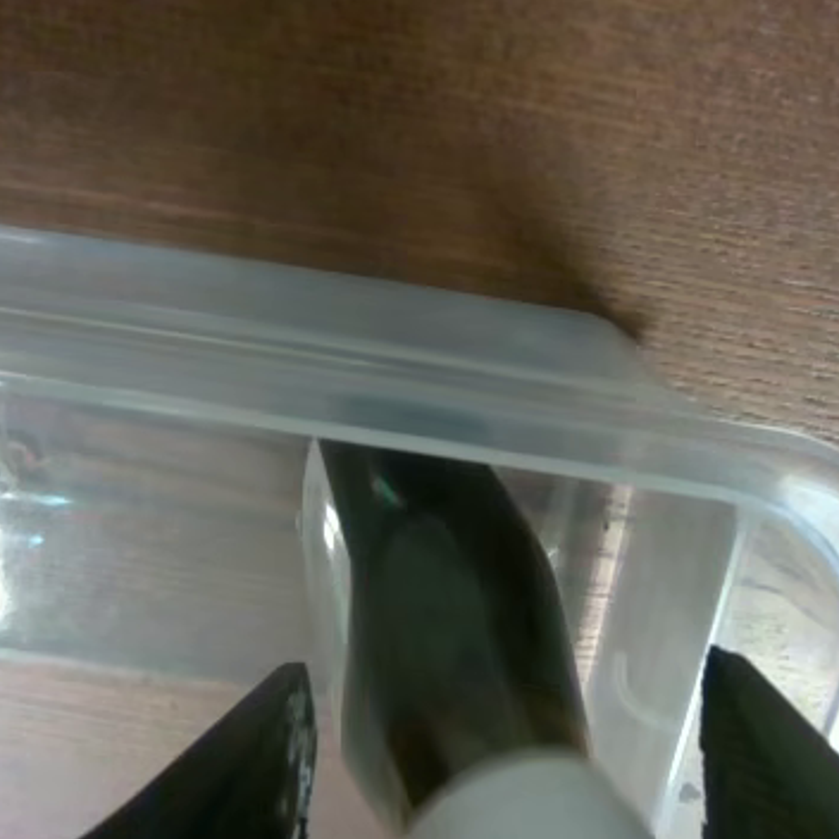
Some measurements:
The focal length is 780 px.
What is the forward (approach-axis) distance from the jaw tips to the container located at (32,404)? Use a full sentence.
Looking down the gripper's axis, the fingertips are behind the container located at (32,404) by 9.2 cm.

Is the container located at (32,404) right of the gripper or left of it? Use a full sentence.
From the hand's current position, the container located at (32,404) is to the left.

